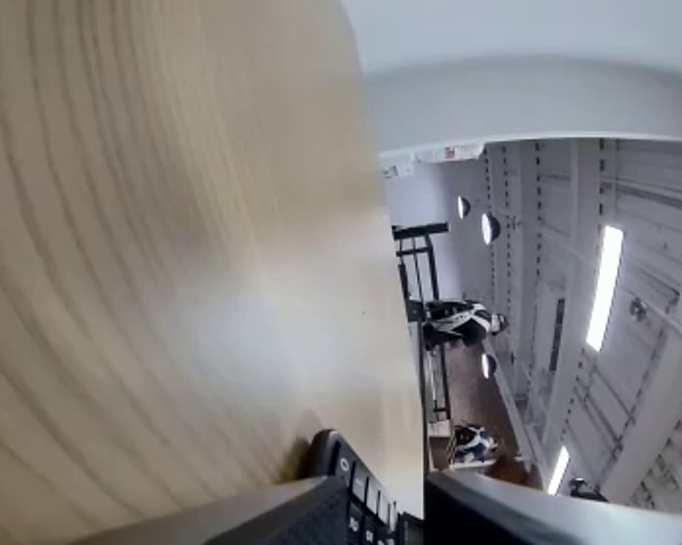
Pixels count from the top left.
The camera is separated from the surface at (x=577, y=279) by 318.2 cm.
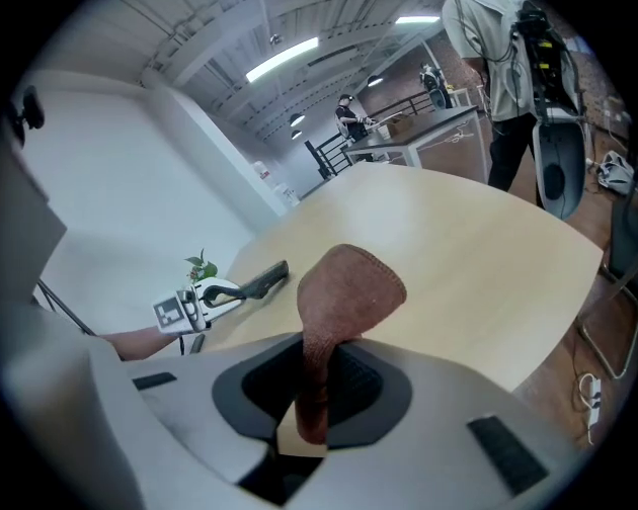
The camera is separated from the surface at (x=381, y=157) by 283.0 cm.
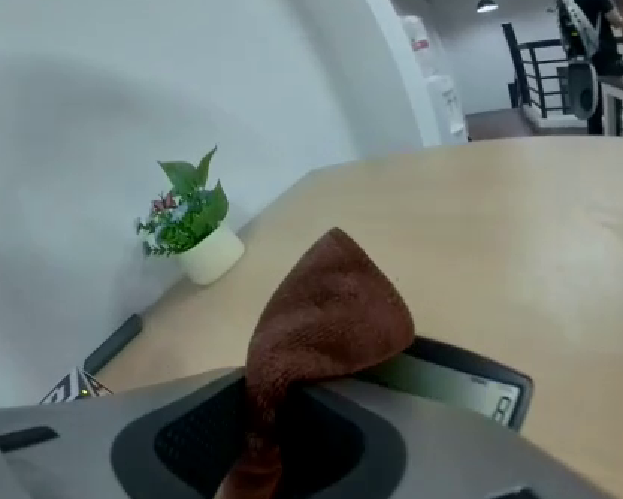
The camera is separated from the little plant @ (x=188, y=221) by 34.3 cm.
